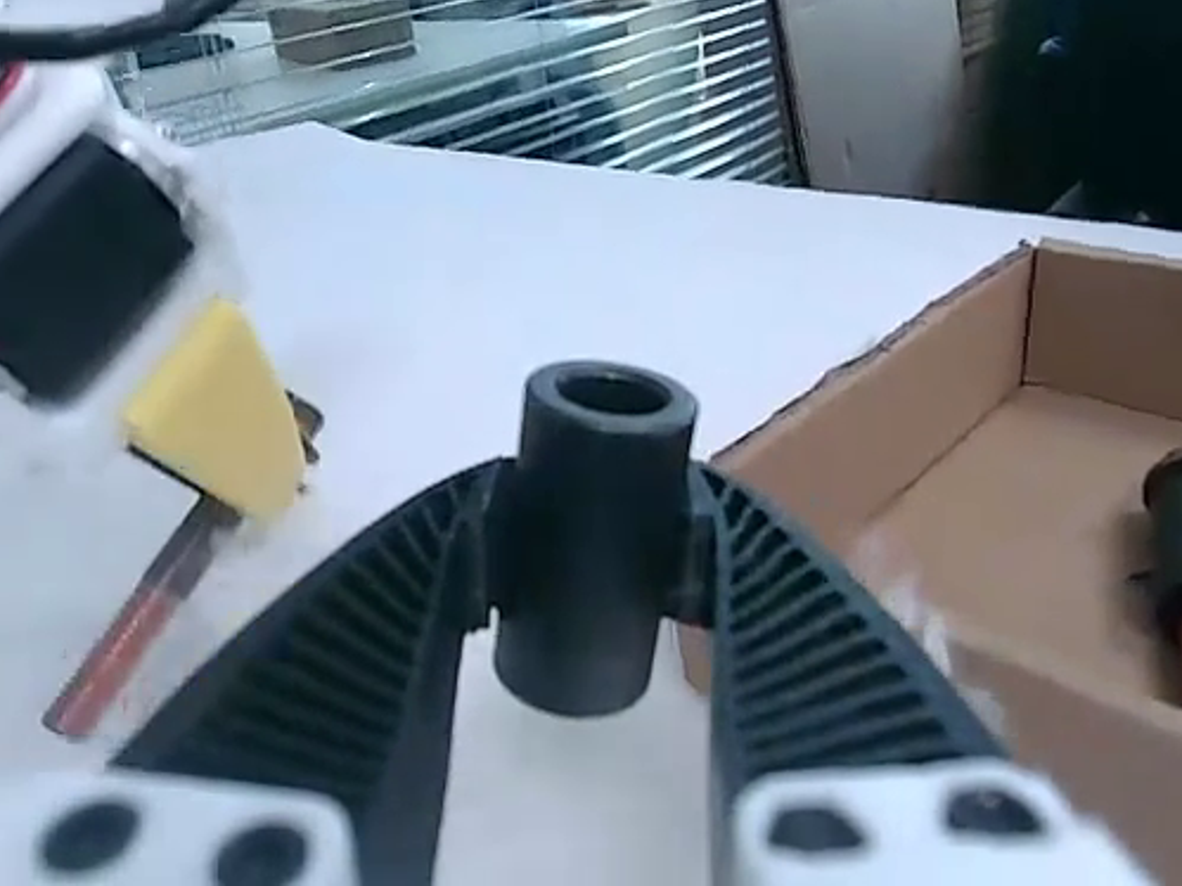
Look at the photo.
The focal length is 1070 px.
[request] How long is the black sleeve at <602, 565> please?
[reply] 39 millimeters
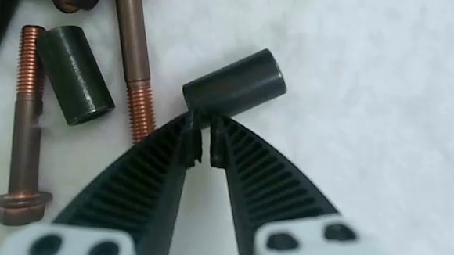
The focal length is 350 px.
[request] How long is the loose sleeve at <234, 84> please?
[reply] 34 millimeters
